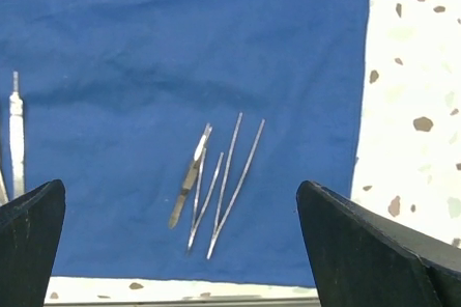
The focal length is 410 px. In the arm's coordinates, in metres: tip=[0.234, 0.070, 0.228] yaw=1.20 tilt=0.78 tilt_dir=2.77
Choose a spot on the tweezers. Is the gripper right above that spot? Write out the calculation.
Tweezers: at (193, 169)
Where the gripper would land: (182, 140)
Gap right in the image ≈ 0.009 m
Gap up in the image ≈ -0.026 m
Image right, in the arm's axes = (cos(yaw), sin(yaw)) = (cos(1.20), sin(1.20)) = (0.362, 0.932)
Image up, in the arm's axes = (-sin(yaw), cos(yaw)) = (-0.932, 0.362)
Move = gap right * image right + gap up * image up = 0.009 * (0.362, 0.932) + (-0.026) * (-0.932, 0.362) = (0.027, -0.001) m
Goal = tip + move = (0.234, 0.070) + (0.027, -0.001) = (0.261, 0.069) m
Distance to move = sqrt(0.027^2 + (-0.001)^2) = 0.027 m
Lined up (within 0.02 m)? 0.027 >= 0.02, so no
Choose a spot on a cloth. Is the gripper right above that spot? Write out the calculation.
Cloth: at (153, 14)
Where the gripper would land: (182, 140)
Gap right in the image ≈ -0.024 m
Gap up in the image ≈ 0.106 m
Image right, in the arm's axes = (cos(yaw), sin(yaw)) = (cos(1.20), sin(1.20)) = (0.362, 0.932)
Image up, in the arm's axes = (-sin(yaw), cos(yaw)) = (-0.932, 0.362)
Move = gap right * image right + gap up * image up = -0.024 * (0.362, 0.932) + 0.106 * (-0.932, 0.362) = (-0.107, 0.016) m
Goal = tip + move = (0.234, 0.070) + (-0.107, 0.016) = (0.127, 0.086) m
Distance to move = sqrt((-0.107)^2 + 0.016^2) = 0.108 m
Lined up (within 0.02 m)? 0.108 >= 0.02, so no
